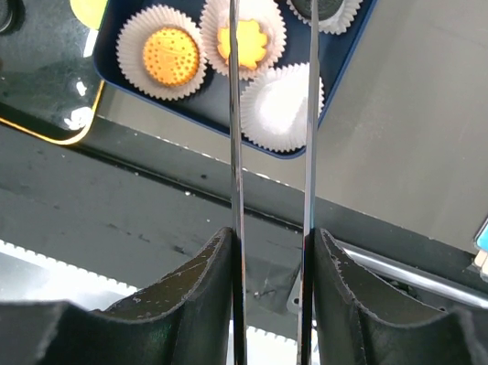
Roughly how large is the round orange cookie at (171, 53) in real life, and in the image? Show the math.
Actual size ≈ 4.9 cm
Endpoints: (171, 27), (171, 86)
Apparent size = 86 - 27 = 59 px
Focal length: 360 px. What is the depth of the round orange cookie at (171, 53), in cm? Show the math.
Depth = focal length × actual size / apparent size = 360 × 4.9 / 59 = 29.9 cm
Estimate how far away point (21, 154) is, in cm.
34.6
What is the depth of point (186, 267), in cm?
10.0
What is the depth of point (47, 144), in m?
0.345
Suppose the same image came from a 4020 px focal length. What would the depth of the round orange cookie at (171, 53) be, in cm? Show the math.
Depth = focal length × actual size / apparent size = 4020 × 4.9 / 59 = 333.9 cm
